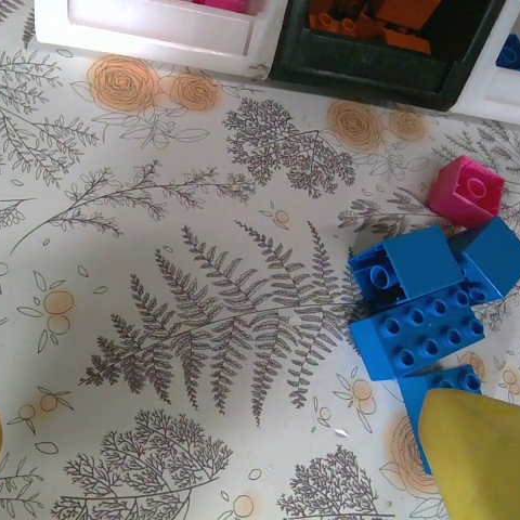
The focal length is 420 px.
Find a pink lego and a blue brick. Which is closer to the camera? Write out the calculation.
Pink lego: at (465, 194), depth ≈ 24.8 cm
Blue brick: at (405, 338), depth ≈ 20.8 cm
Depths: 20.8 < 24.8
Closer: blue brick
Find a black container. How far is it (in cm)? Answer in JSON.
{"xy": [342, 65], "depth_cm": 22.8}
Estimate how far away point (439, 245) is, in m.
0.216
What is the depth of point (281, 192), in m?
0.240
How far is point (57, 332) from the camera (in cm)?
18.7
